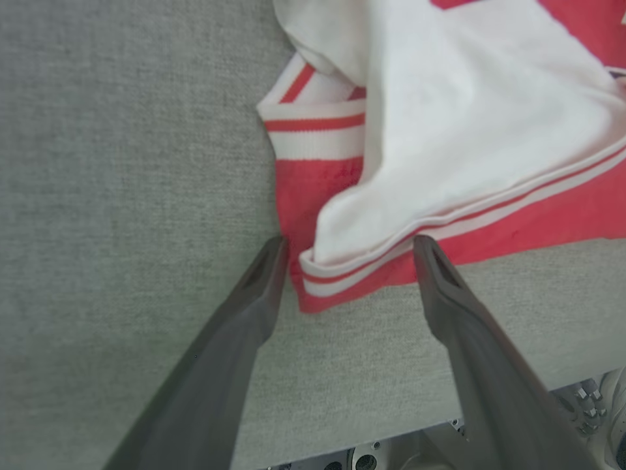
Prompt: Locate the garment and estimate the distance from the camera (millimetres).
Response: 475,97, 99 mm

Prompt: What's the straight distance from the point at 149,301 over to the point at 540,137, in millimetres?
Response: 144 mm

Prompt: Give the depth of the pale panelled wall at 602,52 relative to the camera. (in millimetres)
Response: No pale panelled wall visible

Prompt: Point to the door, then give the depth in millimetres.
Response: Not in this picture

